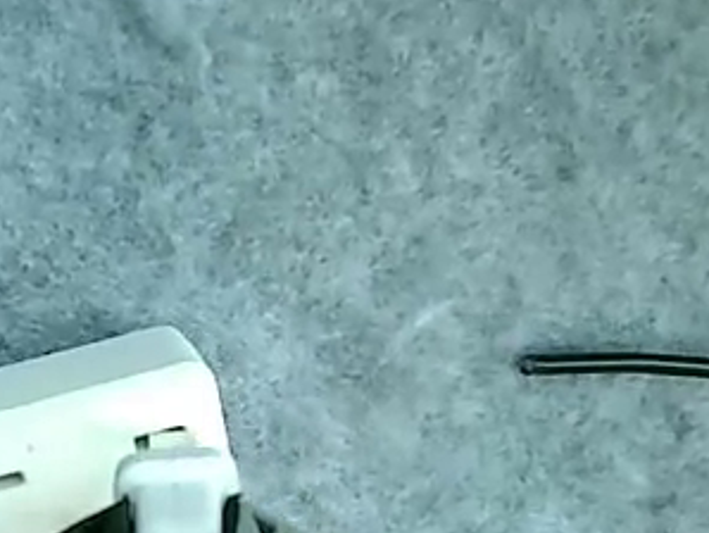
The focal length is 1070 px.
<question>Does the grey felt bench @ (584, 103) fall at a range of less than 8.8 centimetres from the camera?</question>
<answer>no</answer>
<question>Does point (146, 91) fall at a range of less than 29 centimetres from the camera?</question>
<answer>yes</answer>
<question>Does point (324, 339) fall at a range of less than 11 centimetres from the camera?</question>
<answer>no</answer>
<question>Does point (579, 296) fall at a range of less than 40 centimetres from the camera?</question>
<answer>yes</answer>
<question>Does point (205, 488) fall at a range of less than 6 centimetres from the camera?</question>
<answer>no</answer>
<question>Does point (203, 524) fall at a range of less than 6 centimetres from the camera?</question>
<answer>no</answer>
